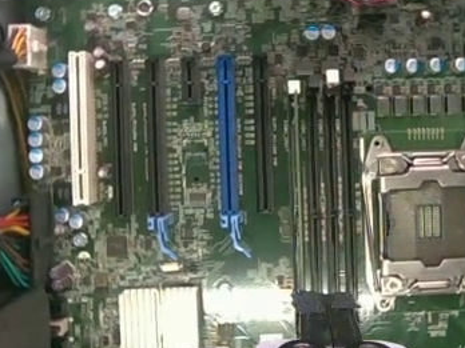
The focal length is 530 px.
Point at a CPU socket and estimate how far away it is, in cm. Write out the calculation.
Pixel: (430, 235)
Endpoints: (427, 152), (436, 293)
Span in the image = √((436 - 427)² + (293 - 152)²) = 141 px
Actual span ≈ 8.3 cm
Distance from the camera = focal length × actual span / span in the image = 530 × 8.3 / 141 = 31.2 cm
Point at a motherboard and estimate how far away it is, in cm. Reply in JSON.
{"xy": [247, 147], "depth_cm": 31.0}
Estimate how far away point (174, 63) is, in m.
0.309
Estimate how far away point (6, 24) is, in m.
0.297
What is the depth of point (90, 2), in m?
0.309
